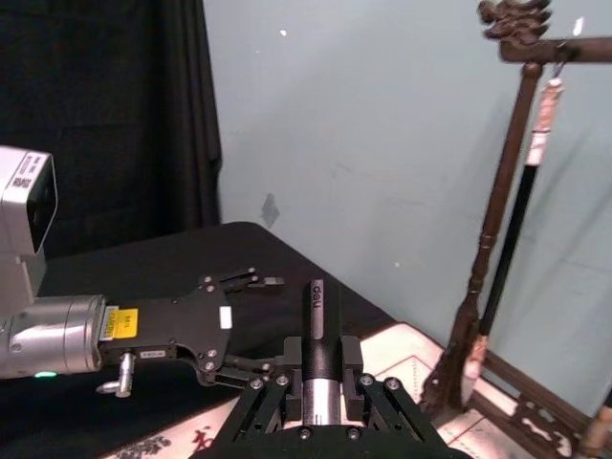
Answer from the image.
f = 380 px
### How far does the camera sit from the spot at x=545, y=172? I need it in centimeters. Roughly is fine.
Approx. 34 centimeters.

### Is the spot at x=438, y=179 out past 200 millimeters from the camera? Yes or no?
Yes.

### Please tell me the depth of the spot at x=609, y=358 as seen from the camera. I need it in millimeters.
Approx. 324 millimeters.

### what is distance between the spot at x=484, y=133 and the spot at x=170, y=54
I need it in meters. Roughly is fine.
Approx. 0.68 meters.

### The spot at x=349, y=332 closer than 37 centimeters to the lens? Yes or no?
No.

